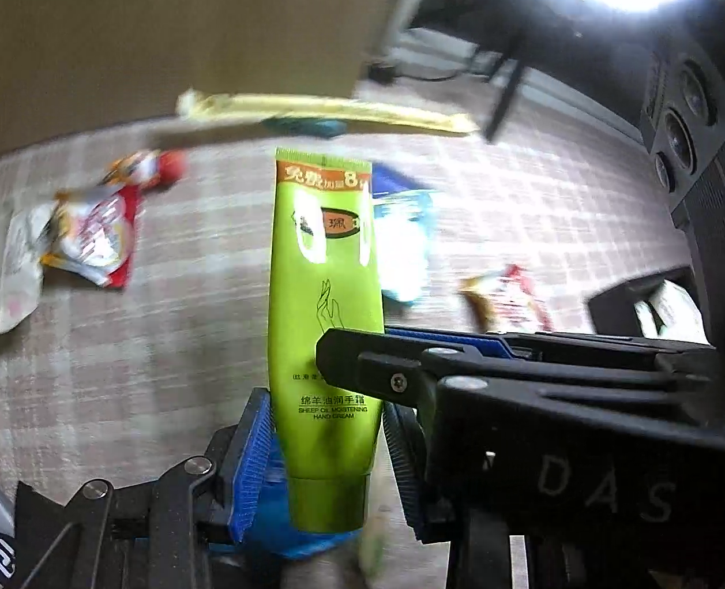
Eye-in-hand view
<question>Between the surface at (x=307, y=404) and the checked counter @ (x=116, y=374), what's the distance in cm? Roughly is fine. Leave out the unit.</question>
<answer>13</answer>
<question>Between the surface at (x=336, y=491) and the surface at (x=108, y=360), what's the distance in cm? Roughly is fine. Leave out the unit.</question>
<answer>15</answer>
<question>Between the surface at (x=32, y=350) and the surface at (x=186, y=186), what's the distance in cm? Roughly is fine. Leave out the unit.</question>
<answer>15</answer>
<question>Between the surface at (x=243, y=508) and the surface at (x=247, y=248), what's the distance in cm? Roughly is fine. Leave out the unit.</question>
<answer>17</answer>
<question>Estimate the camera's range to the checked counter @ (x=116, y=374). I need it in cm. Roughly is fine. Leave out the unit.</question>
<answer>16</answer>
